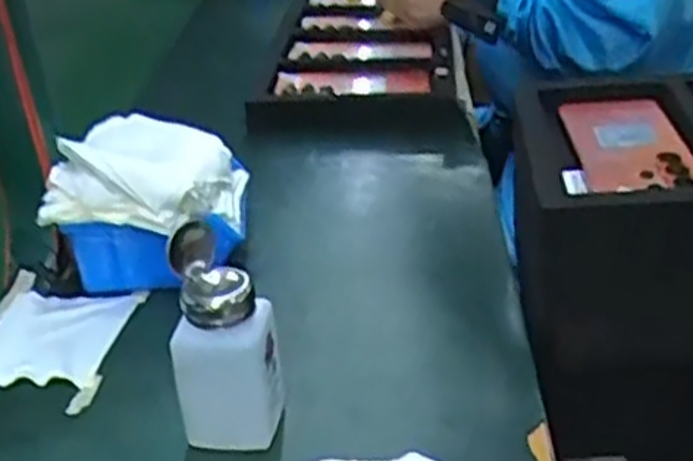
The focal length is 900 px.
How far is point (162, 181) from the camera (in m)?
0.648
